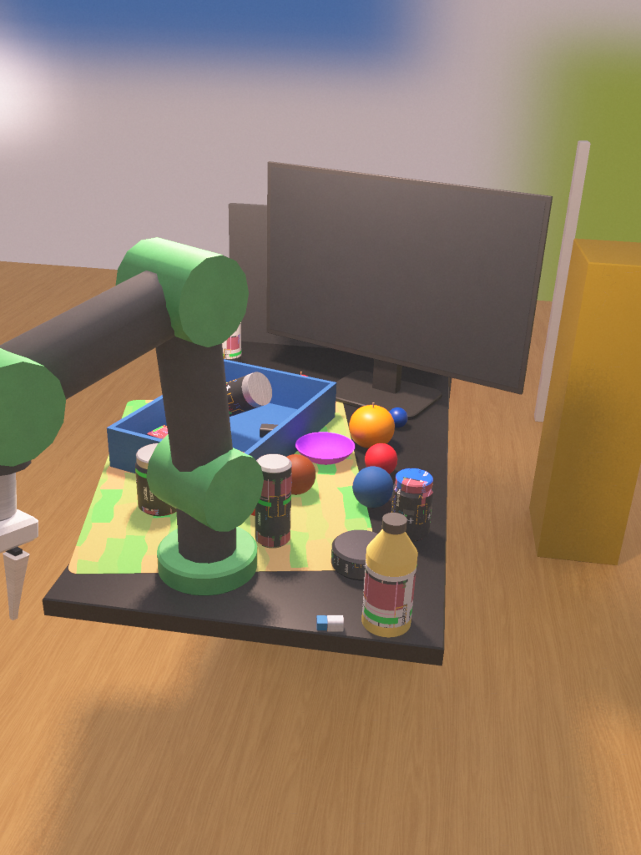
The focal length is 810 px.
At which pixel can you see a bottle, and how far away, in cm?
(248, 393), 141.7 cm

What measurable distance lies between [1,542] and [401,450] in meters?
0.833

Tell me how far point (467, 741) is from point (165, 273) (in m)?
1.618

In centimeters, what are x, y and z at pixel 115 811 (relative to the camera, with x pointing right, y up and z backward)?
(-46.8, -87.6, -186.0)

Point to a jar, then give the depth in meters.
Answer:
(414, 501), 1.200 meters

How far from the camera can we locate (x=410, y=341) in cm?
165.2

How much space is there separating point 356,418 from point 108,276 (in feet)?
15.851

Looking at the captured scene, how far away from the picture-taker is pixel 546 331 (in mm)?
5096

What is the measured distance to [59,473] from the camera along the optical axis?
326.4 cm

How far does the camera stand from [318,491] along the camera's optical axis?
4.478ft

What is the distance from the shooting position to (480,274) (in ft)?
4.994

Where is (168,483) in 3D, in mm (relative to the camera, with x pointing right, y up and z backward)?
(-200, -74, -1067)

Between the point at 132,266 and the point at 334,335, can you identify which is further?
the point at 334,335

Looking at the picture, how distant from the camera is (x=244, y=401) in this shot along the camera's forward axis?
1.430 metres

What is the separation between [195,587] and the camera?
1.090 meters

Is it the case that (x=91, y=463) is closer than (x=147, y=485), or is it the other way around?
(x=147, y=485)

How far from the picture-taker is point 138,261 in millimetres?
942

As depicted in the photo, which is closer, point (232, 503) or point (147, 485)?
point (232, 503)

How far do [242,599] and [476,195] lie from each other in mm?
845
